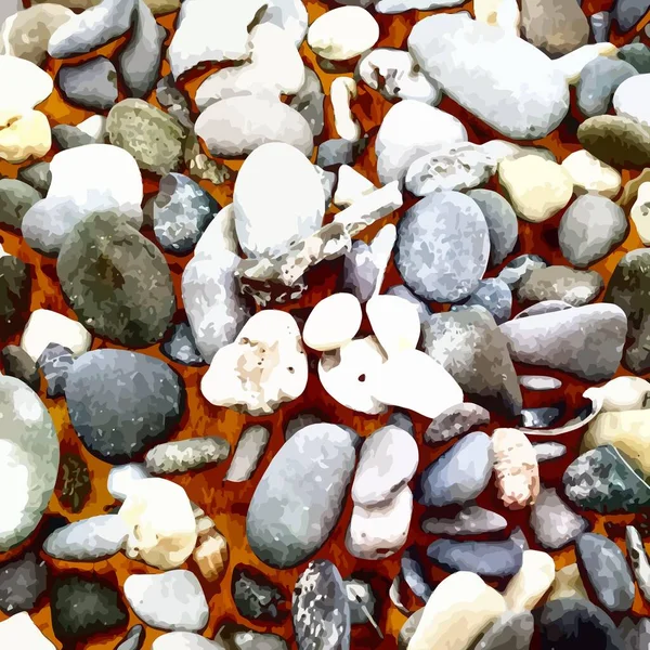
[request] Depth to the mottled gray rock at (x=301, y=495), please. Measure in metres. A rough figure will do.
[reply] It's 0.28 metres away.
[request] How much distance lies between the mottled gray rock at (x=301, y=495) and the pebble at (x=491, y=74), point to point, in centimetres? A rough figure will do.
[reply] Around 15 centimetres, point to point.
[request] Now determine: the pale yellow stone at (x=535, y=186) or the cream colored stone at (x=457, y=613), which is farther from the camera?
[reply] The pale yellow stone is the farther one.
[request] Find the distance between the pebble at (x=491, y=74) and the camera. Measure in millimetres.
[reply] Close to 324 millimetres.
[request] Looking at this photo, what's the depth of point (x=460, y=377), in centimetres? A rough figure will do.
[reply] That's 29 centimetres.
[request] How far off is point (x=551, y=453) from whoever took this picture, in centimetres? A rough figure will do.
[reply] 29 centimetres or so.
